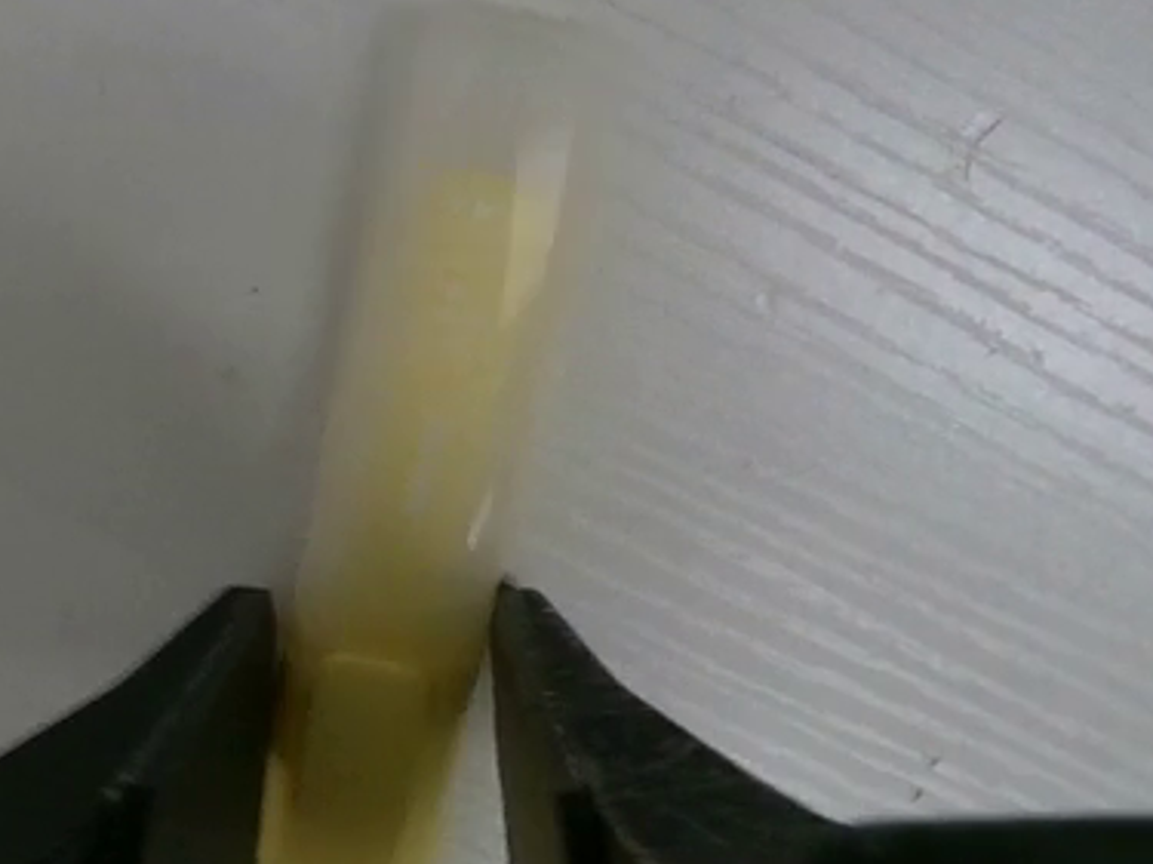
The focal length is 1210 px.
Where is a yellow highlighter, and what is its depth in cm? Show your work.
Position in the image: (456, 309)
Edges: (320, 471), (506, 511)
Apparent size = √((506 − 320)² + (511 − 471)²) = 190 px
True size ≈ 2.3 cm
Depth = focal length × true size ÷ apparent size = 1210 × 2.3 ÷ 190 = 14.6 cm
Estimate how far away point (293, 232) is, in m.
0.144
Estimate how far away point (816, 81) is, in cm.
13.7
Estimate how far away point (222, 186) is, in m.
0.144
